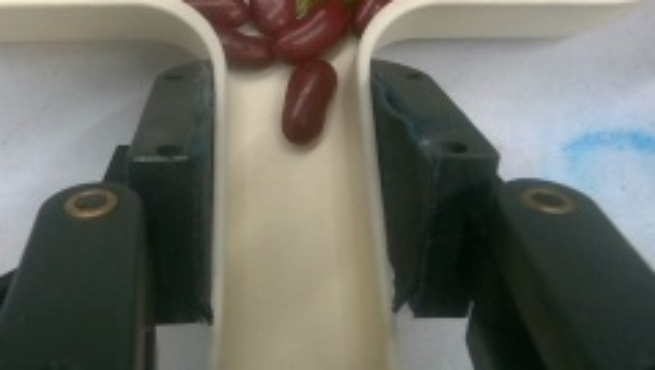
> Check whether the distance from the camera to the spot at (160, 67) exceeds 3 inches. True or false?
true
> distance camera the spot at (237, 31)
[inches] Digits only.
4.1
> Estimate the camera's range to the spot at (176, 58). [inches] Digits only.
4.2
